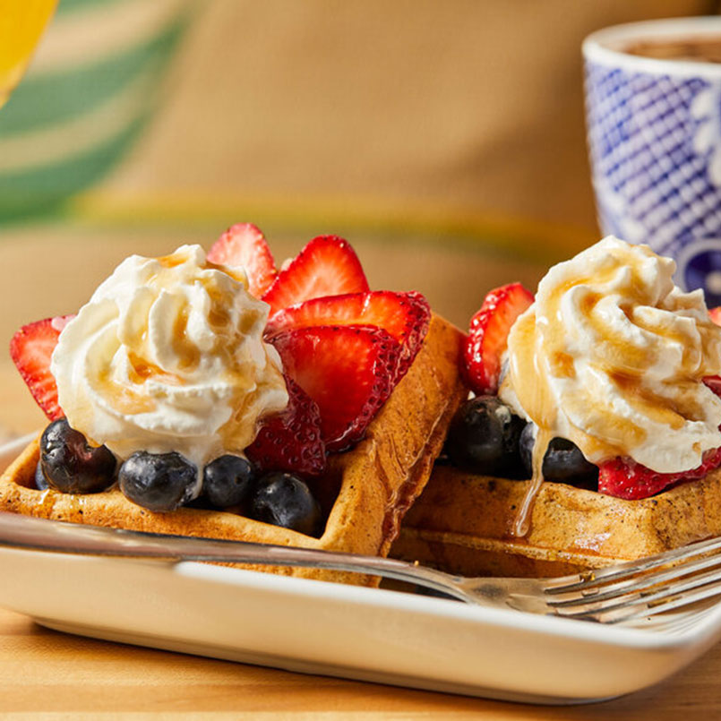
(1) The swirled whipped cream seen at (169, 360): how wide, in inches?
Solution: roughly 2 inches
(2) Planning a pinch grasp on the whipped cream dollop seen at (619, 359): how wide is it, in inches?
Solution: Somewhere near 2 inches.
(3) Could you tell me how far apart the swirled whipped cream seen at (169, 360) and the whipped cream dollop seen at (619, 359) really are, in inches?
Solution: I'd say 4 inches.
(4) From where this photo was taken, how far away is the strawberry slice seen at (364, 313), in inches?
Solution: 15 inches.
